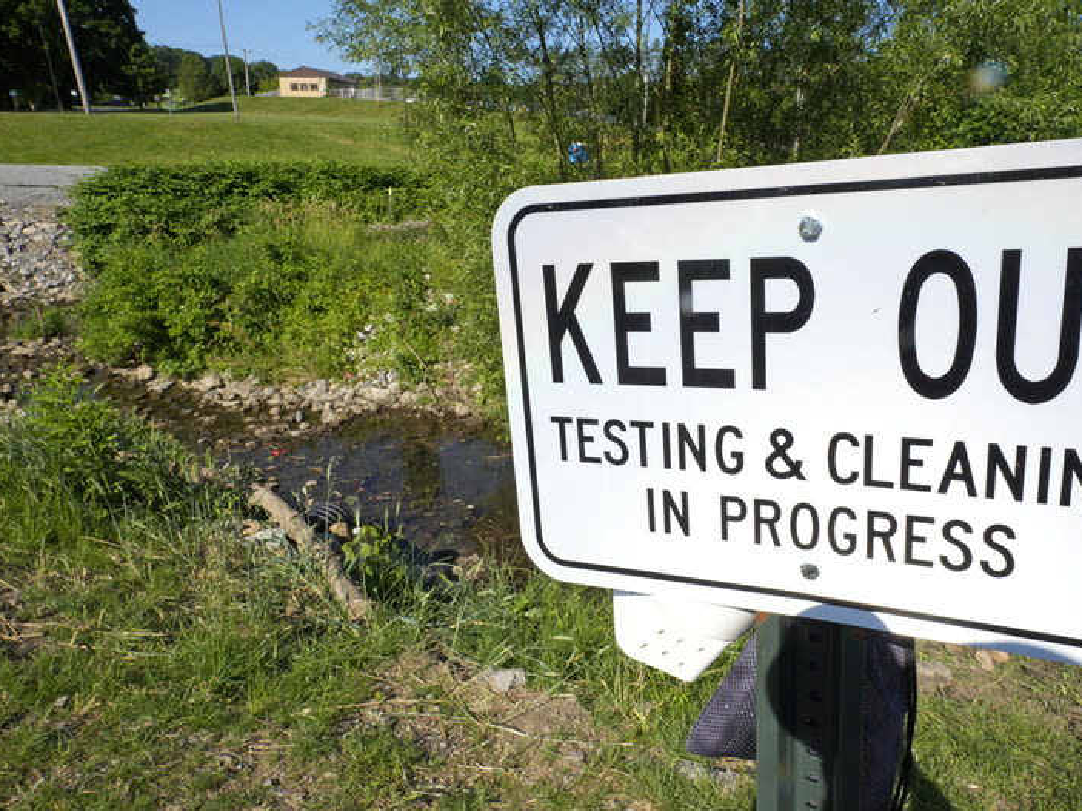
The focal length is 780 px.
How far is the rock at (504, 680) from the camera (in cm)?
297.0
